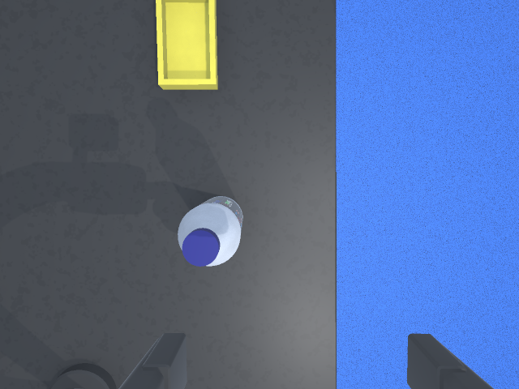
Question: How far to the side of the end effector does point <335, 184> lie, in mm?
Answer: 90 mm right

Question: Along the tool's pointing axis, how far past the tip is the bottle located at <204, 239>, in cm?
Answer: 16.3 cm

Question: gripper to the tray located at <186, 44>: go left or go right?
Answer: left

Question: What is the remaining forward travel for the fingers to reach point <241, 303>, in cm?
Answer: 36.4 cm

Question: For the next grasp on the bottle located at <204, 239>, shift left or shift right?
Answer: left

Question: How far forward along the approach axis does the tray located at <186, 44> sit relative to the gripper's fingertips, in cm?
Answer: 35.8 cm

